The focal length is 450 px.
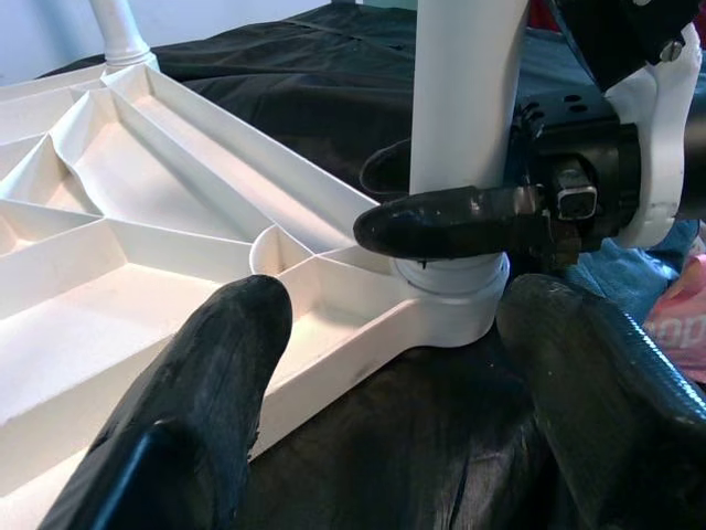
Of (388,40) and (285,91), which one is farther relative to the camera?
(388,40)

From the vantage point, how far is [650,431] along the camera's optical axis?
5.9cm

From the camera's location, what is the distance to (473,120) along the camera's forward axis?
0.156 meters

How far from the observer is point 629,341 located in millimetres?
66

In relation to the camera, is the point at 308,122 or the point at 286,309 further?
the point at 308,122

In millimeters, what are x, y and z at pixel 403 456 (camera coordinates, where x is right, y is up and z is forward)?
(16, -67, 164)

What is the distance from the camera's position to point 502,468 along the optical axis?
0.524ft

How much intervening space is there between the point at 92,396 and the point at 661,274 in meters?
0.266

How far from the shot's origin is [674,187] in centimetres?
14.9

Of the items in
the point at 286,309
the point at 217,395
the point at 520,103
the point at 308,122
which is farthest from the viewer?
the point at 308,122

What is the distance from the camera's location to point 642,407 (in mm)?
60

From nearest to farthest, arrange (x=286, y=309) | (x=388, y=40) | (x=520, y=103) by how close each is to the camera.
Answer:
1. (x=286, y=309)
2. (x=520, y=103)
3. (x=388, y=40)

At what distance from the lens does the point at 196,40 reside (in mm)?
617

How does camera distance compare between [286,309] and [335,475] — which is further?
[335,475]

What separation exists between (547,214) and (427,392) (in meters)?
0.082

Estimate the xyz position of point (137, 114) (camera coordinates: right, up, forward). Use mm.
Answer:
(-176, 124, 360)

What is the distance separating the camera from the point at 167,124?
0.382 meters

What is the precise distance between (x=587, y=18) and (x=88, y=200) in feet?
0.913

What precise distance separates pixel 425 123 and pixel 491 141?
0.080 feet

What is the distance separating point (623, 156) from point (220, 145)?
28.7 cm

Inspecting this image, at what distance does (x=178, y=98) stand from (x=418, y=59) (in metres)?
0.306

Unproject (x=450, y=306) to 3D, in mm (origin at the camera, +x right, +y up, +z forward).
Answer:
(38, -15, 190)

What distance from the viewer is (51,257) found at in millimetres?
221
